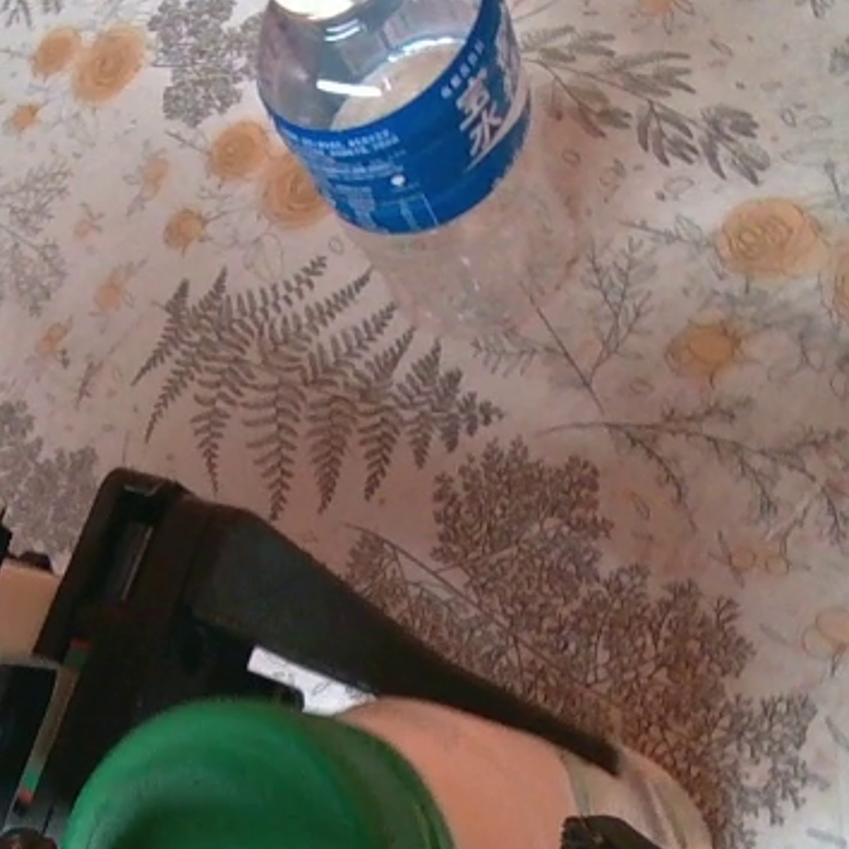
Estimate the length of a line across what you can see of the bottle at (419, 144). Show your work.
True size ≈ 5.9 cm
Edges: (311, 175), (530, 113)
Size in pixels = sqrt((530 - 311)^2 + (175 - 113)^2) = 228 px
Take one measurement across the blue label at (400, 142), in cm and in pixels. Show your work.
True size ≈ 5.7 cm
Edges: (324, 193), (518, 65)
Size in pixels = sqrt((518 - 324)^2 + (193 - 65)^2) = 232 px
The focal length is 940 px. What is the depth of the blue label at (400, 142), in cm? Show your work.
Distance = focal length * true size / size in pixels = 940 * 5.7 / 232 = 23.1 cm
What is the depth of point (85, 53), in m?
0.458
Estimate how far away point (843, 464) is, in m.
0.261
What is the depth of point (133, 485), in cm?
17.7
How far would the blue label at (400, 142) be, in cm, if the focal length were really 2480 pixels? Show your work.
Distance = focal length * true size / size in pixels = 2480 * 5.7 / 232 = 60.9 cm
